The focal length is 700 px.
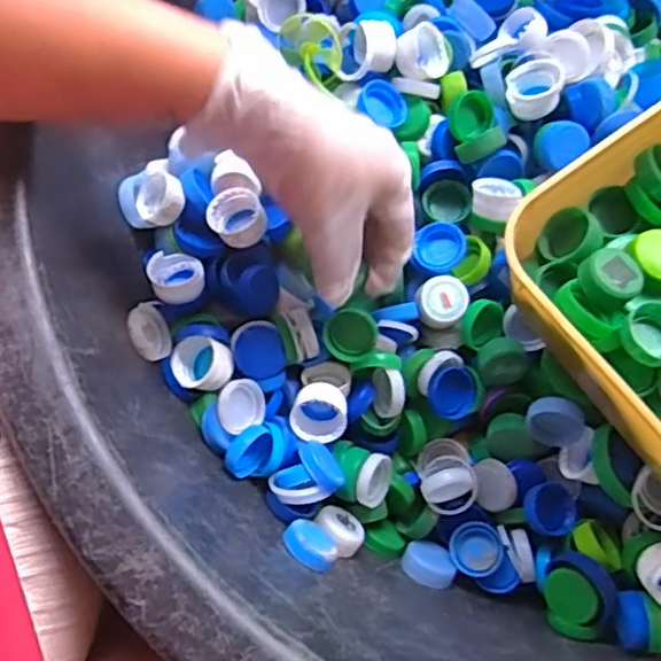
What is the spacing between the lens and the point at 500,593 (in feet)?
1.408

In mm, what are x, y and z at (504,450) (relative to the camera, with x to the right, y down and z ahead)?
(108, 74, 436)

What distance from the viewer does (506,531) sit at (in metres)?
0.427

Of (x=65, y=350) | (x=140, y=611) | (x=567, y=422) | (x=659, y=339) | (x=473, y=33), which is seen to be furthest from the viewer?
(x=473, y=33)

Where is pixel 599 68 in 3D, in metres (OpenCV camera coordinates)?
(0.169, -0.165, 0.443)

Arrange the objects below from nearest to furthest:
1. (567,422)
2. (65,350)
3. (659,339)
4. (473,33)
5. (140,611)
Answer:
(140,611) → (65,350) → (659,339) → (567,422) → (473,33)

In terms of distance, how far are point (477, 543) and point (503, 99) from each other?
0.281 metres

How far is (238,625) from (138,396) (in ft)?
0.434

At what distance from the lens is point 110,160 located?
1.357 feet

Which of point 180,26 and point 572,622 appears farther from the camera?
point 572,622

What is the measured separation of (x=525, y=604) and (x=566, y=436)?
0.105m

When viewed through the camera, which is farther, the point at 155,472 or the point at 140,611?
the point at 155,472

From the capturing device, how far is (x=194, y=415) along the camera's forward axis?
0.409 meters

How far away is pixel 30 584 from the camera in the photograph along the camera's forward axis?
304 mm

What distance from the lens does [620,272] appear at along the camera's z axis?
346 mm

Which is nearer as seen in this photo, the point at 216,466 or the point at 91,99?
the point at 91,99

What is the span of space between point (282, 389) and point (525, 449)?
0.153 meters

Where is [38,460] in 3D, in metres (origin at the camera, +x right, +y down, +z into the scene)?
(-0.121, 0.054, 0.293)

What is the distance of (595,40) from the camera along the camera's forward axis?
1.479ft

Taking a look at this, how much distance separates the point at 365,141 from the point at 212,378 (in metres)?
0.158

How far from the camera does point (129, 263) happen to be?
0.414 meters

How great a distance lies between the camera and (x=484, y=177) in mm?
445

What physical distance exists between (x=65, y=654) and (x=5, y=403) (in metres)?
0.117
